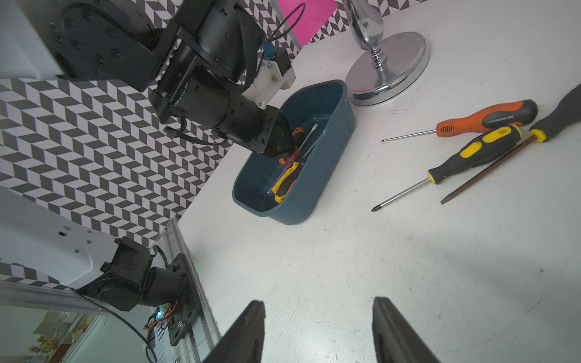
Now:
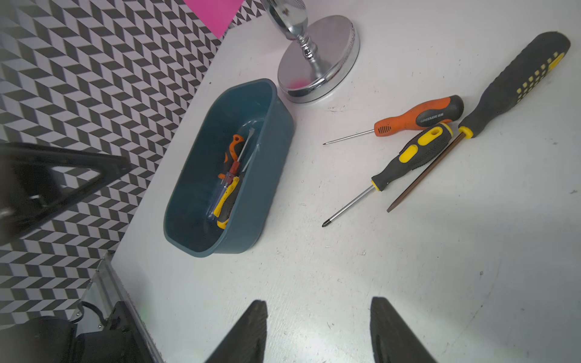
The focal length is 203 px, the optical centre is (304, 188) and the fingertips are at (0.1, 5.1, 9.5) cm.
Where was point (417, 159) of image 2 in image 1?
[480, 155]
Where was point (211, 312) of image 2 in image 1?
[257, 272]
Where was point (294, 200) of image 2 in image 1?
[346, 186]
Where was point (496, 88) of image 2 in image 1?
[577, 95]
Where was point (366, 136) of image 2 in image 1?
[426, 136]
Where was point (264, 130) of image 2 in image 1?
[330, 123]
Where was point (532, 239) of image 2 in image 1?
out of view
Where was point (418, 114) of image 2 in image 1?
[486, 116]
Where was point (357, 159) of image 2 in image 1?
[415, 155]
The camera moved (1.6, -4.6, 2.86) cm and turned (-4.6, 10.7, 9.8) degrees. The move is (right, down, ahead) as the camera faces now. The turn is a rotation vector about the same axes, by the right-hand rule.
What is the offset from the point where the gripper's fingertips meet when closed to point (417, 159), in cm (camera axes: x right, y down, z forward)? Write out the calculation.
Match in image 1: (480, 155)
Lens distortion: small
With the camera's turn undone = (480, 155) rotated by (4.6, -10.7, -9.8) degrees = (417, 120)
Parallax in y = 120 - 159 = -39 px
Pixels from centre = 120 - 188 = -68 px
Depth = (focal length * move down - pixels from centre * move ahead) / parallax = (203 * (-4.6) - (-68) * 2.86) / (-39) = (-933.8 - (-194.48)) / (-39) = -739.32 / (-39) = 19.0 cm
Right of the camera = (x - centre x) * depth / focal length = (417 - 304) * 19.0 / 203 = 10.6 cm
Down from the camera = (y - centre y) * depth / focal length = (159 - 188) * 19.0 / 203 = -2.7 cm
Offset = (right, down, depth) - fingertips = (10.6, -2.7, 19.0) - (0.1, 5.1, 9.5) = (10.5, -7.8, 9.5) cm
Is that point where the fingertips would close? no
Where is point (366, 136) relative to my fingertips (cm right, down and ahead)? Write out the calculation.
Match in image 1: (426, 136)
Lens distortion: small
With the camera's turn undone = (426, 136) rotated by (4.6, -10.7, -9.8) degrees = (371, 107)
Parallax in y = 107 - 136 = -29 px
Pixels from centre = 107 - 188 = -81 px
Depth = (focal length * move down - pixels from centre * move ahead) / parallax = (203 * (-4.6) - (-81) * 2.86) / (-29) = (-933.8 - (-231.66)) / (-29) = -702.14 / (-29) = 24.2 cm
Right of the camera: about 7.4 cm
Down from the camera: about -5.8 cm
Offset = (right, down, depth) - fingertips = (7.4, -5.8, 24.2) - (0.1, 5.1, 9.5) = (7.3, -10.9, 14.7) cm
Is that point where the fingertips would close? no
